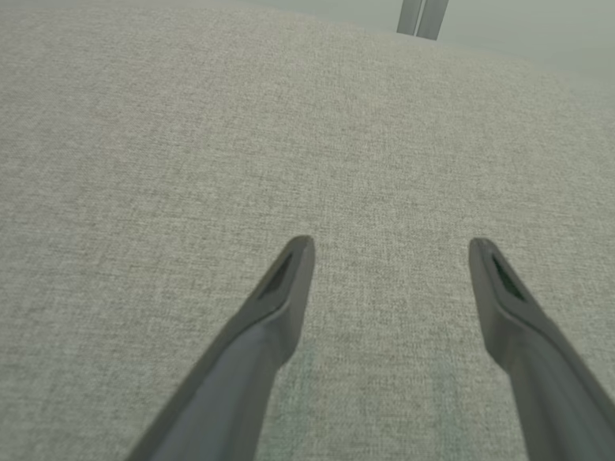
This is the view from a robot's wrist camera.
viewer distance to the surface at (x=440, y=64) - 293 mm
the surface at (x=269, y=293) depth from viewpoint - 86 mm
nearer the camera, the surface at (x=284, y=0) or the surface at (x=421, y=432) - the surface at (x=421, y=432)
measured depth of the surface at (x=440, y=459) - 115 mm
